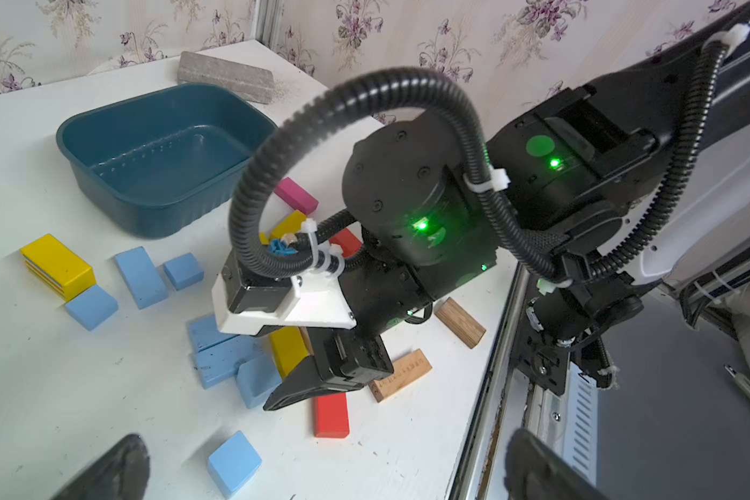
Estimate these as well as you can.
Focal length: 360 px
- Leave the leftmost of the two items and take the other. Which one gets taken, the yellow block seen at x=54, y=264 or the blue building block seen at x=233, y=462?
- The blue building block
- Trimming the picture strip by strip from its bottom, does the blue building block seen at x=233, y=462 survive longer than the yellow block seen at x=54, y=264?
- No
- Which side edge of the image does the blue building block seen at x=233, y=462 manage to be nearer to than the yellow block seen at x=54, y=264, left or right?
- Right
